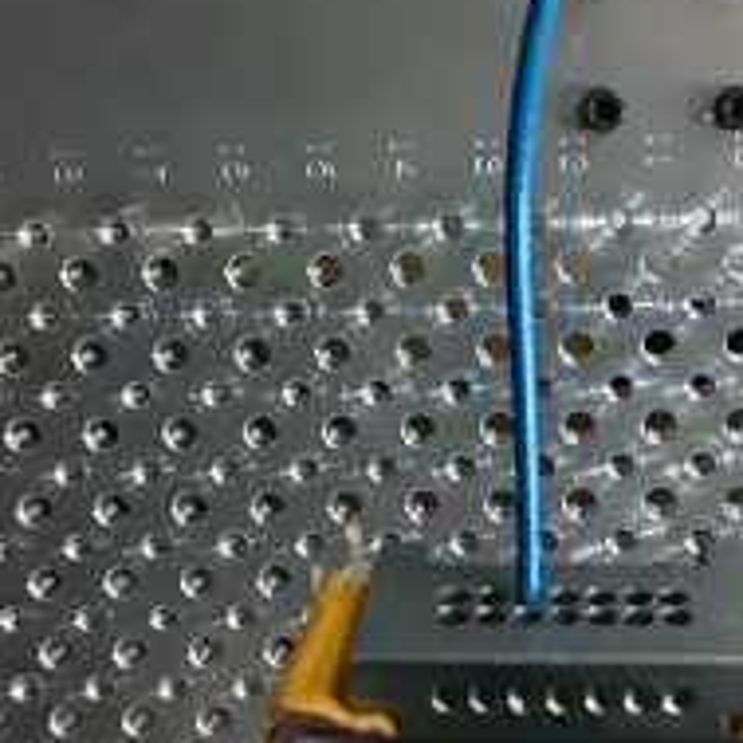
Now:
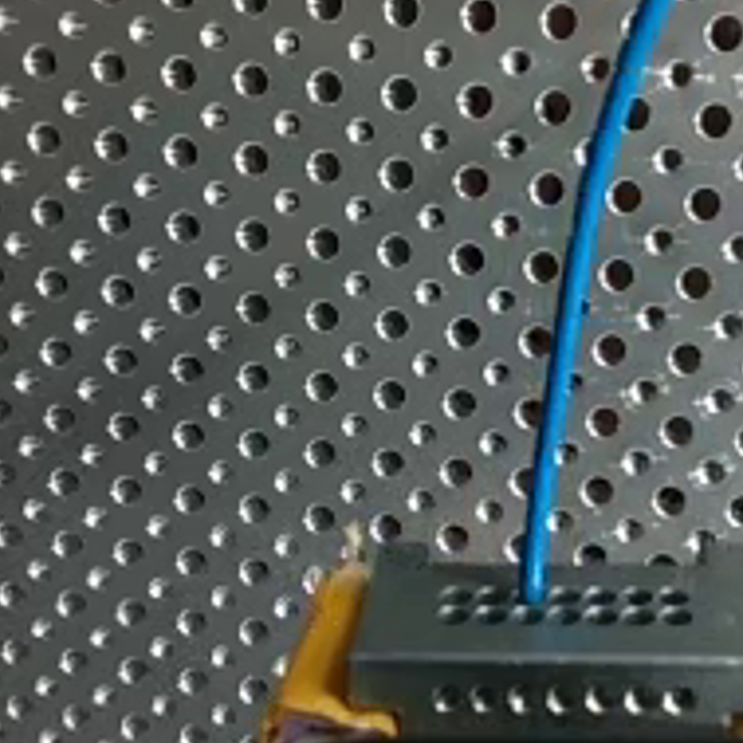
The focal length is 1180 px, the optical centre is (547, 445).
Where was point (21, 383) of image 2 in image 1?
out of view
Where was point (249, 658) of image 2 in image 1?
out of view
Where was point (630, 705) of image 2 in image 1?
moved
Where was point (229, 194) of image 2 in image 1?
out of view
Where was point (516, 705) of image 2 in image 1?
moved
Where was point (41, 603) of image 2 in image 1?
out of view
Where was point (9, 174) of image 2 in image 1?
out of view
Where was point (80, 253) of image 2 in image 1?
out of view
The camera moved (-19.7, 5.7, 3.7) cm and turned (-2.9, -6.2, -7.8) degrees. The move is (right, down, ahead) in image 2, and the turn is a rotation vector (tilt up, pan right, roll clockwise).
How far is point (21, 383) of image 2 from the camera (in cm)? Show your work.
In image 1: out of view, so can't triangulate
Depth ≈ 35.0 cm
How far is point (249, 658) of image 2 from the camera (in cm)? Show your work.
In image 1: out of view, so can't triangulate
Depth ≈ 36.2 cm
